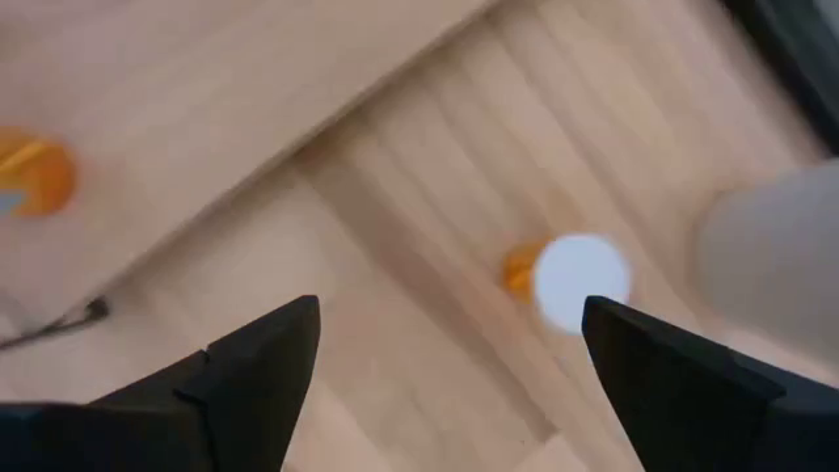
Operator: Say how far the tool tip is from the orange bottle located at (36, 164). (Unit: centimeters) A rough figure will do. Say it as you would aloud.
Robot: twenty centimetres
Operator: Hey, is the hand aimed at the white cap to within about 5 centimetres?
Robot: nope
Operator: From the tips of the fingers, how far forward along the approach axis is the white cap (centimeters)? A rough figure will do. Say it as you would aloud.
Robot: nine centimetres
